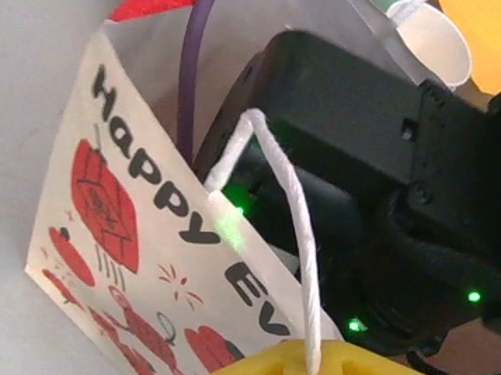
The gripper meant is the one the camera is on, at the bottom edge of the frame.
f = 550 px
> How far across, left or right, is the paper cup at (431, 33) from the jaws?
10.6 centimetres right
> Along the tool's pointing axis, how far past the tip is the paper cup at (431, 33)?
41.6 centimetres
